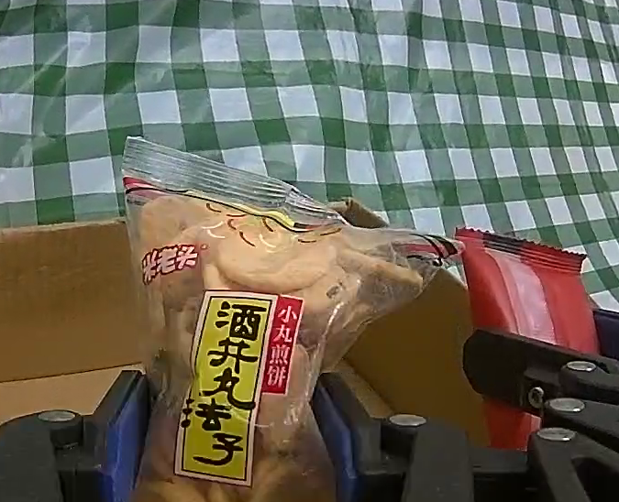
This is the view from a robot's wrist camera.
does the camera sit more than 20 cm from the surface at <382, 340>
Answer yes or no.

yes

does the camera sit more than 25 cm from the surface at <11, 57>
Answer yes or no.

yes

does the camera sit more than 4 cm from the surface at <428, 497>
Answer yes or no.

yes

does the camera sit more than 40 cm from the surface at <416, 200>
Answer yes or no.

yes

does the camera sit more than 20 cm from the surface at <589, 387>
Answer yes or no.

no

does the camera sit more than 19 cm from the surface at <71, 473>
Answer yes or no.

no

